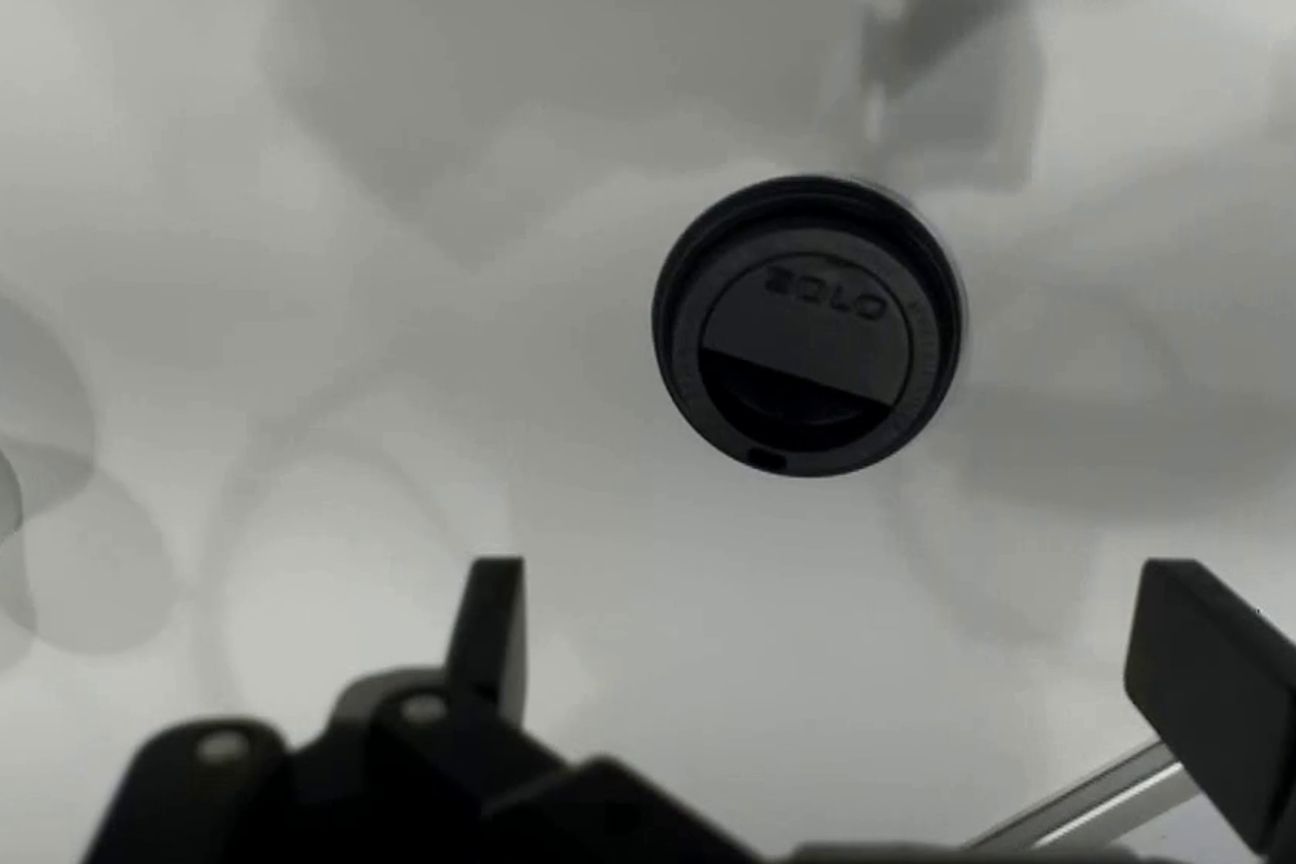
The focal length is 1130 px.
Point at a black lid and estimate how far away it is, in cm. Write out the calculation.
Pixel: (806, 303)
Edges: (654, 325), (961, 325)
Size in the image = 961 - 654 = 307 px
True size ≈ 7.9 cm
Distance from the camera = focal length · true size / size in the image = 1130 · 7.9 / 307 = 29.1 cm
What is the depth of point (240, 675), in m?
0.378
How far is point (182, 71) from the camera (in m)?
0.290
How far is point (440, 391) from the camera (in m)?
0.319
